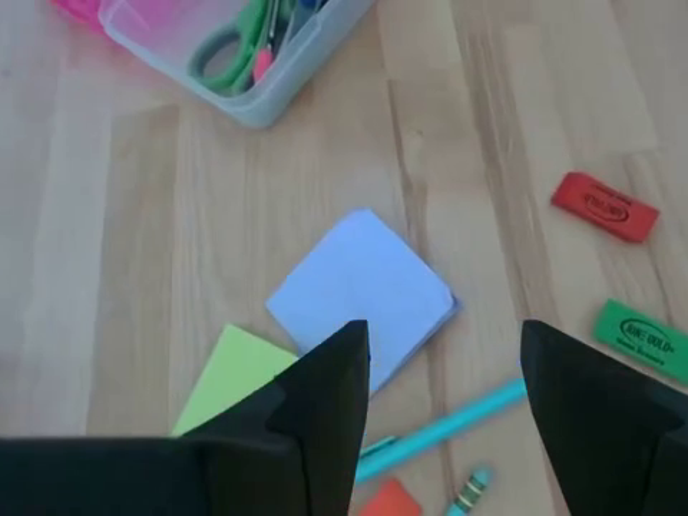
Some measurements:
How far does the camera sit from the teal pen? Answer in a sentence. The depth is 21 cm.
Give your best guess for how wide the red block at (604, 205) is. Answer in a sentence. It's about 2 cm across.
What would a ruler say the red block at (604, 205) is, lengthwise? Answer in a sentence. I'd say 5 cm.
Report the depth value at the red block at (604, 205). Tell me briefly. Approximately 23 cm.
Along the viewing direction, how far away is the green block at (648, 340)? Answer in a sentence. The camera is 21 cm from the green block at (648, 340).
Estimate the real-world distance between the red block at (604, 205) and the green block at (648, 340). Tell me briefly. About 7 cm apart.
